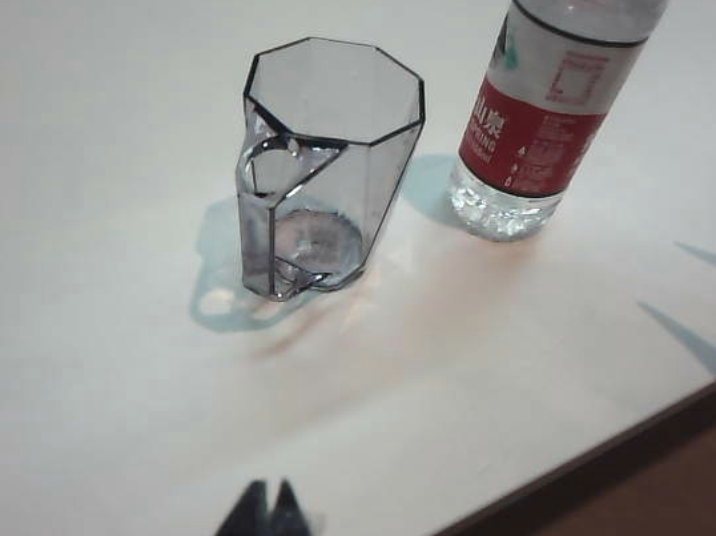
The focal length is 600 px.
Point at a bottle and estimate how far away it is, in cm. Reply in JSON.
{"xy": [588, 3], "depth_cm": 25.9}
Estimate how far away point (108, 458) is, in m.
0.25
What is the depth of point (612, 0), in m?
0.26
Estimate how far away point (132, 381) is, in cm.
27.3
